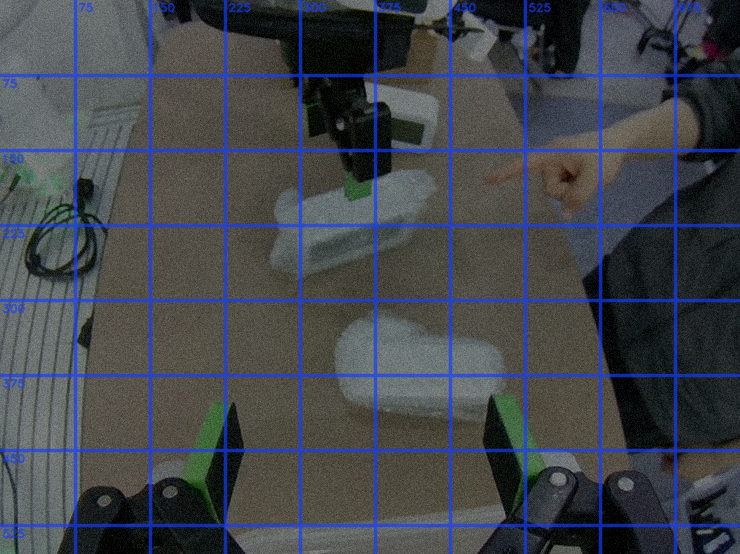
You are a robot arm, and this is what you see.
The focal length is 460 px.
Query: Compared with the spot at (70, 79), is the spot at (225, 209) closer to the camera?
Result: yes
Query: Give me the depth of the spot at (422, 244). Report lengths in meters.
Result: 0.554
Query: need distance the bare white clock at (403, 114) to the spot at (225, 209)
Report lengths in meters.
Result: 0.258
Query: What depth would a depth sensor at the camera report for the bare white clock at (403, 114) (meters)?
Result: 0.570
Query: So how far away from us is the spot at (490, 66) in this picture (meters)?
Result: 0.744
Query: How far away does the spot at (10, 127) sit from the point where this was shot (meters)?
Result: 0.608
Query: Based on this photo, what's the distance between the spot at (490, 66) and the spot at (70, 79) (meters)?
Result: 1.810
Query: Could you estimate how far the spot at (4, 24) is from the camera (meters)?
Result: 0.456
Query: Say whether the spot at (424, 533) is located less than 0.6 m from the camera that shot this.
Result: yes
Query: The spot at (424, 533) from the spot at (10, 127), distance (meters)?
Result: 0.875
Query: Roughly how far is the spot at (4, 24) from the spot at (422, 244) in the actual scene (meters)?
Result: 0.706
